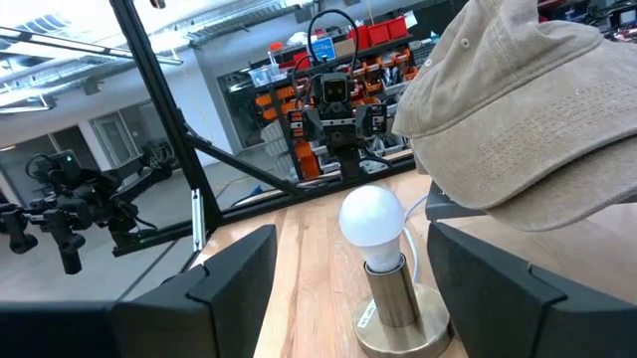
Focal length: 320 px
Of the pair the spot at pixel (x=358, y=214) and the spot at pixel (x=489, y=271), the one farther out is the spot at pixel (x=358, y=214).
The camera is separated from the spot at pixel (x=306, y=333) by 36.5 cm.
How much farther the spot at pixel (x=232, y=59) is than the spot at pixel (x=266, y=274) from the camera: 532.2 cm.
The photo places the spot at pixel (x=362, y=110) at a depth of 57.7 cm.
The 3D distance between the spot at pixel (x=489, y=271) and the spot at pixel (x=232, y=59) comes to 593.1 cm.
From the look of it, the spot at pixel (x=150, y=122) is 545.9 cm from the camera.
